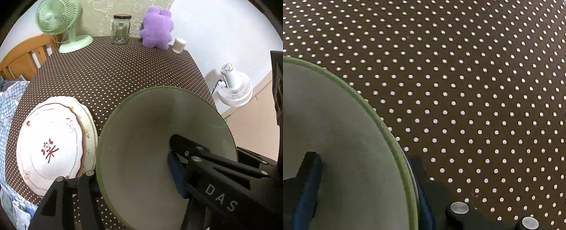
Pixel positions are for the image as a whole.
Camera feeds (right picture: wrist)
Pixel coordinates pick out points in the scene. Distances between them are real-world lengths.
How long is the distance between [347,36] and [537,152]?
227 mm

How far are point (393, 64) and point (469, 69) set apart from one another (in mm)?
74

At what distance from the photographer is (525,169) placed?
0.210 m

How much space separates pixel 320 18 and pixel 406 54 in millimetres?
116

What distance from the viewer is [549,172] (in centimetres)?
20.9

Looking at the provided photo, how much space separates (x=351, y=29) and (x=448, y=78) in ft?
0.388

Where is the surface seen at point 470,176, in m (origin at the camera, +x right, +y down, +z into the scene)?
(0.042, 0.053, 0.208)

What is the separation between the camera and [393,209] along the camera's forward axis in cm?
7.1

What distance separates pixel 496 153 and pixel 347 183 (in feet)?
0.510

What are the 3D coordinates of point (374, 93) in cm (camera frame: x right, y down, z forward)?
(-4.7, -2.0, 22.8)

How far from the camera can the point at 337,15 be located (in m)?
0.252

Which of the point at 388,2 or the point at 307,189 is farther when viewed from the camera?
the point at 388,2

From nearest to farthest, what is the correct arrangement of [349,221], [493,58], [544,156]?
[349,221] → [544,156] → [493,58]

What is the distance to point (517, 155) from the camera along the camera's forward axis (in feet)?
0.699

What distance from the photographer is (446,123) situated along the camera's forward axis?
0.220 meters

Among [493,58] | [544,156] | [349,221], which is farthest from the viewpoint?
[493,58]

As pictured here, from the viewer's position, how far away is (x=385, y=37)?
0.798 ft

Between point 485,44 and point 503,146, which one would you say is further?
point 485,44

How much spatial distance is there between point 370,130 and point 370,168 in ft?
0.044

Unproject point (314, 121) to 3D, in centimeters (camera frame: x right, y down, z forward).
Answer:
(-4.4, 0.3, 9.1)

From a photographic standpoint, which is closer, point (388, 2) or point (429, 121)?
point (429, 121)

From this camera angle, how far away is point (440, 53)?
0.781ft

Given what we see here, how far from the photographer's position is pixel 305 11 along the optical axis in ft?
0.836
